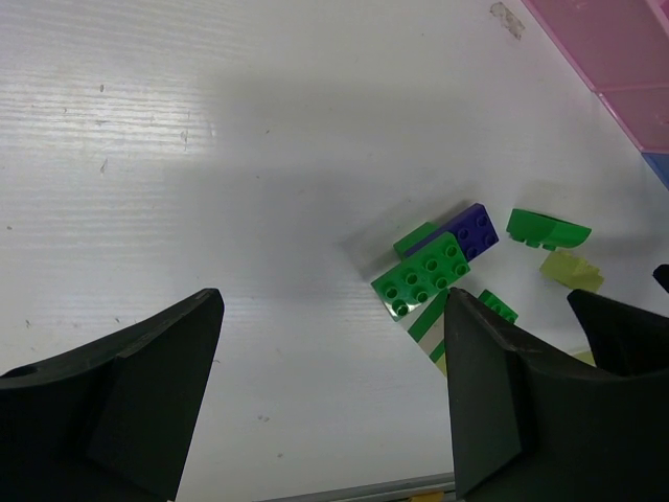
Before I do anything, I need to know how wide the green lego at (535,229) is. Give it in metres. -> It's about 0.021m across.
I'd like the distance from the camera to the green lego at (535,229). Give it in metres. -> About 0.294m.
